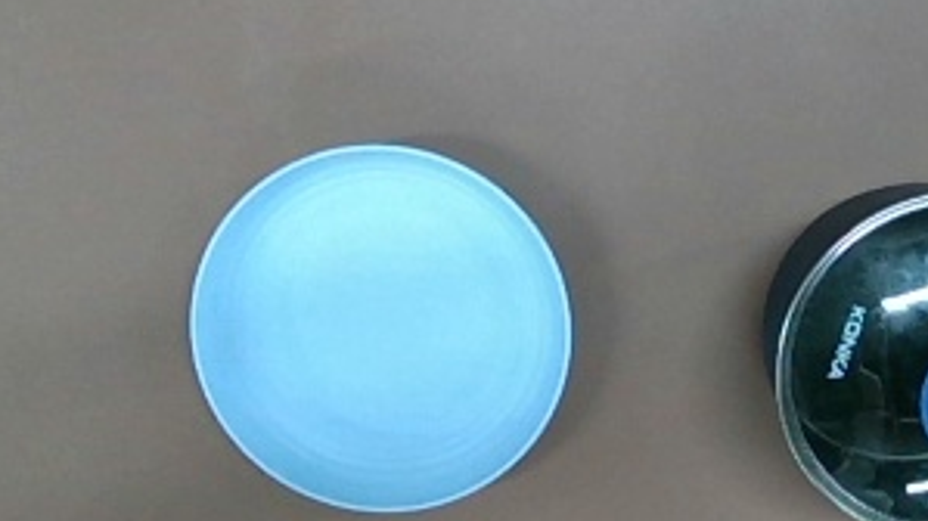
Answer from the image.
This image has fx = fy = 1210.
[request] Before I do anything, I need to know how wide the light blue plate at (377, 314) is.
[reply] approx. 198 millimetres
[request] How far from the camera would you say the light blue plate at (377, 314) is?
[reply] approx. 648 millimetres
